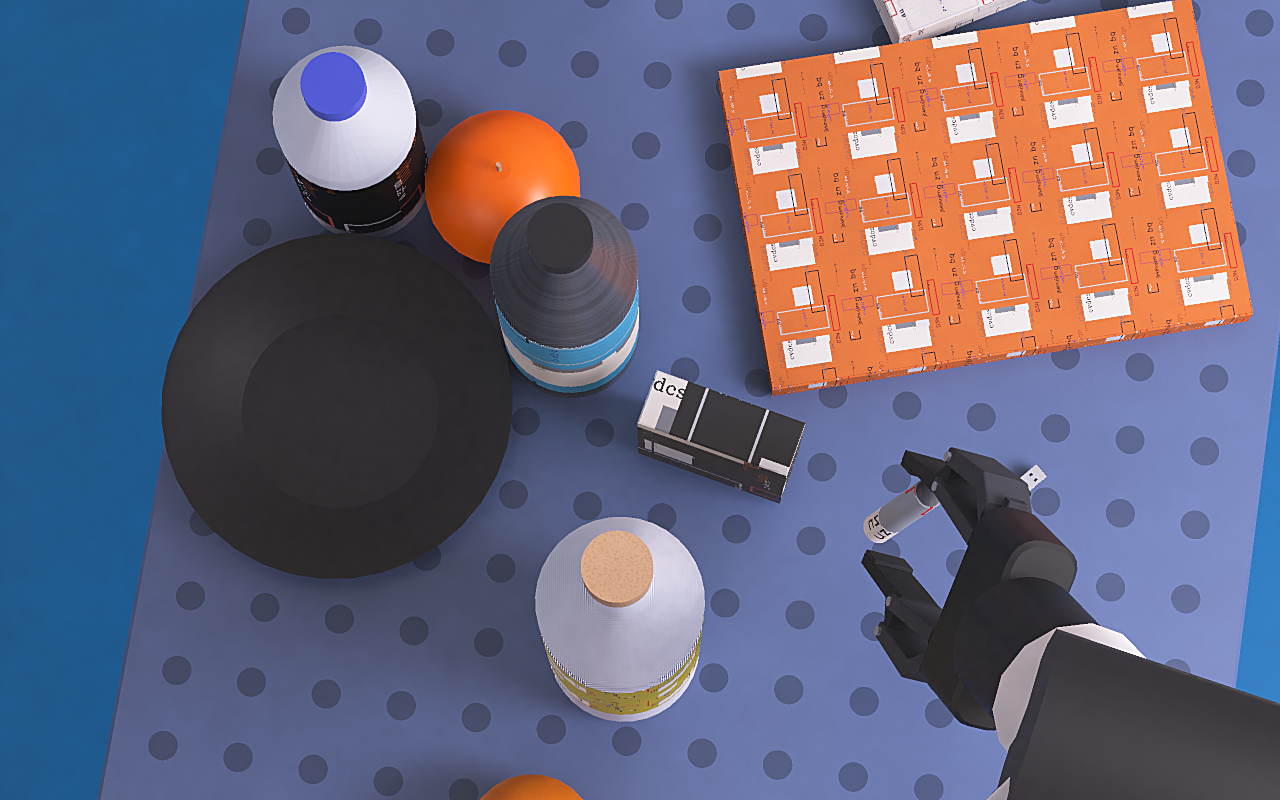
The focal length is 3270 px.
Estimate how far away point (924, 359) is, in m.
1.653
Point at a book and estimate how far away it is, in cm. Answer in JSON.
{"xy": [983, 197], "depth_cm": 166.8}
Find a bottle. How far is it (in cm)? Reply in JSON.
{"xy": [621, 617], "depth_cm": 139.5}
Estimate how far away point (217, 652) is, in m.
1.646
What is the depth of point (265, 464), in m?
1.659
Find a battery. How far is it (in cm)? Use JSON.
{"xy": [900, 512], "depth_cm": 151.7}
